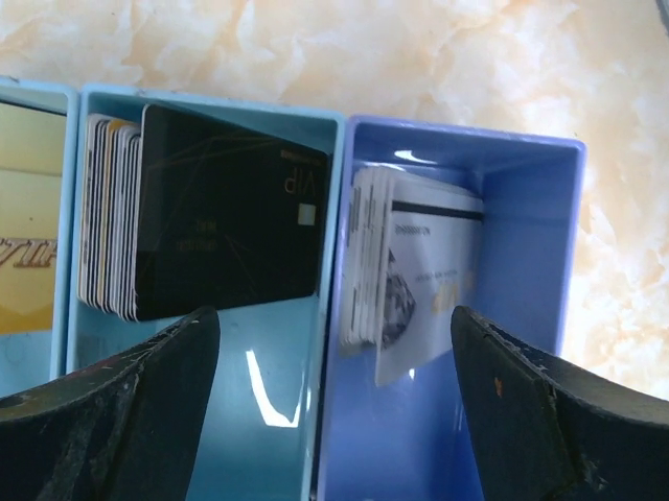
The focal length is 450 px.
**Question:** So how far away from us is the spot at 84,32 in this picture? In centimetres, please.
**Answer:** ~19.3 centimeters

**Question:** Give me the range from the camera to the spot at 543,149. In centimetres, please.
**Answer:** ~14.3 centimeters

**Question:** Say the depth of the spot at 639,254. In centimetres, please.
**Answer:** ~21.4 centimeters

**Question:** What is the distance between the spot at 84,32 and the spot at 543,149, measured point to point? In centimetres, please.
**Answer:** ~19.0 centimeters

